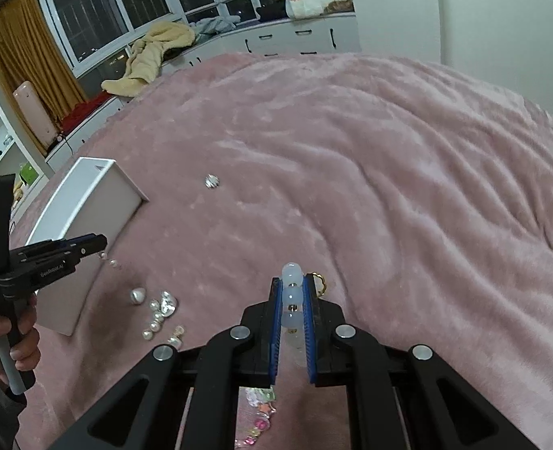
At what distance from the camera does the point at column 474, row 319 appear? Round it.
13cm
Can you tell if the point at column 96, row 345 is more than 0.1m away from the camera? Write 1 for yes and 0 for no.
1
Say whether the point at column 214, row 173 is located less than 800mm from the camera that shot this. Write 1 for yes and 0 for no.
1
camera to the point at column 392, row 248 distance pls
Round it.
20cm
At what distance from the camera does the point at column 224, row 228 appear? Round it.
28cm
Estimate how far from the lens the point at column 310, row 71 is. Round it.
49cm
